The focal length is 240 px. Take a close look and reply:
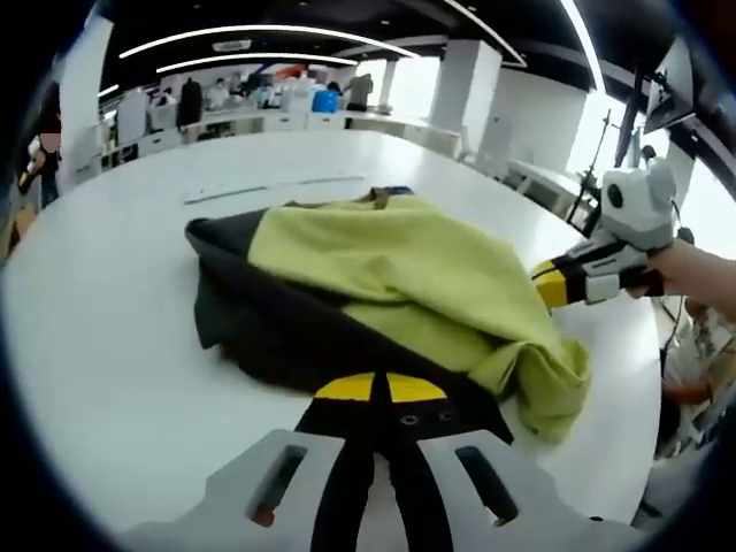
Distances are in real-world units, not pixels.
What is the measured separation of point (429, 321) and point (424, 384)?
3.5cm

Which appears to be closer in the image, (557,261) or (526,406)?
(526,406)

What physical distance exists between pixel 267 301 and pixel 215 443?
0.082 metres

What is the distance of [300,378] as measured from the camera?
0.109 m

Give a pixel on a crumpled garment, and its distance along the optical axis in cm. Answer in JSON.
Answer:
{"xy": [391, 253], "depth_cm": 14.8}

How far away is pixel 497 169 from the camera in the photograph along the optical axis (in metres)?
2.948

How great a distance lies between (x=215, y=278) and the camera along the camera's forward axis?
126mm

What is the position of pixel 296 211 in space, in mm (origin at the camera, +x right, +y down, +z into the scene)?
(-58, -43, 164)

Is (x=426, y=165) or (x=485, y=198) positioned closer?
(x=485, y=198)

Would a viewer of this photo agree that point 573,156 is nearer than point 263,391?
No

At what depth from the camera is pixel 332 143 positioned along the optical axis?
2.028ft

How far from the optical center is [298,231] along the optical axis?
0.156m

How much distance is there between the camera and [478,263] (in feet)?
0.437

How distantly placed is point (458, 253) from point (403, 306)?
1.87 inches

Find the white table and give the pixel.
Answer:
(104, 345)

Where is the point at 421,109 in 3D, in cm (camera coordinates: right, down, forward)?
(91.6, -340.2, 428.5)

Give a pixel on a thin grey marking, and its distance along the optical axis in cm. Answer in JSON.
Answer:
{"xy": [247, 190], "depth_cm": 29.3}

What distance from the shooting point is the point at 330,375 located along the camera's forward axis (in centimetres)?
11.1

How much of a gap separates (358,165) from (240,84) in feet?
19.063

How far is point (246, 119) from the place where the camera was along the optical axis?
61.87 inches
